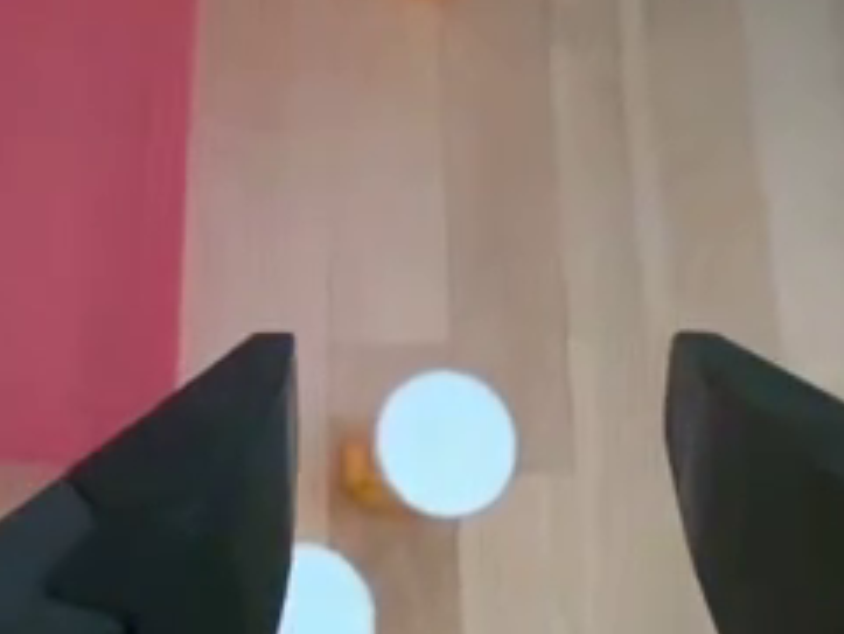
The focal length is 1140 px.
From the image, the width of the white cap at x=443, y=429 is estimated at 4.5 centimetres.
